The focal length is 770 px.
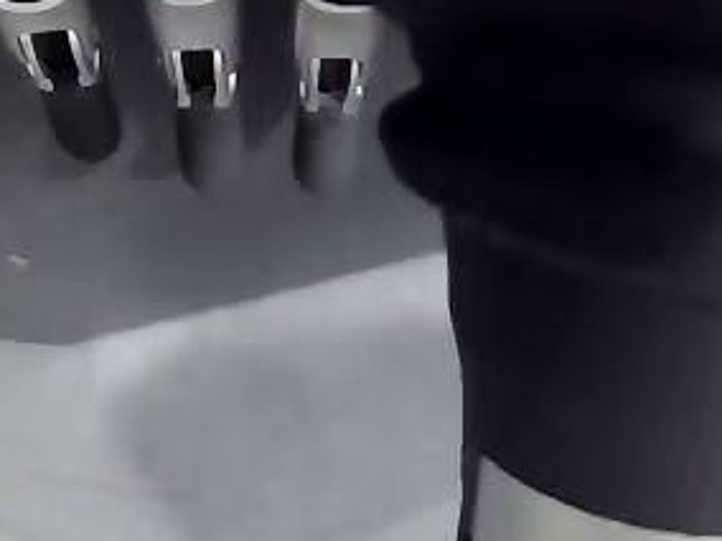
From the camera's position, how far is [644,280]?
2.10 inches

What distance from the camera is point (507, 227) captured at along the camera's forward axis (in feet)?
0.189

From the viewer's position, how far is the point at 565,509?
0.065 m

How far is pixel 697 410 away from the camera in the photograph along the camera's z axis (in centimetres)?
5.9

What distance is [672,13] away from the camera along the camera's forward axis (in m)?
0.050

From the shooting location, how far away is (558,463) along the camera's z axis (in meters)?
0.064

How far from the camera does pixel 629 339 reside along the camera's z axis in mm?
57

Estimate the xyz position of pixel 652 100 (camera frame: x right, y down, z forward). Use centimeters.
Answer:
(2.0, -1.1, 5.2)

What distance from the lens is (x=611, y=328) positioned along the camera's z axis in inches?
2.25

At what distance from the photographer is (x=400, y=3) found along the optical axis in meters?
0.058

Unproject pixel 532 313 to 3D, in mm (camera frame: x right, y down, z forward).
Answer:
(13, 3, 59)

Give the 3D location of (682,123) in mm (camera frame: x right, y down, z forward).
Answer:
(22, -10, 52)
